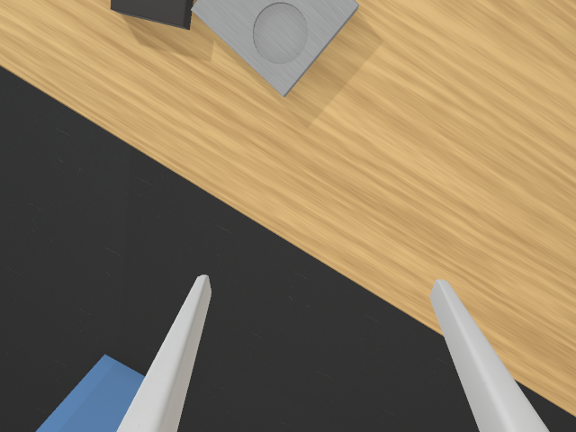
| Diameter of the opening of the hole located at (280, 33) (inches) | 1.8 in |
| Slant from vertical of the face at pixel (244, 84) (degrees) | 90 deg |
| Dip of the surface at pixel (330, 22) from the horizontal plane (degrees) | 0 deg |
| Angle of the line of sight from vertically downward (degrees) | 19 deg |
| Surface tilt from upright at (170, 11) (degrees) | 90 deg |
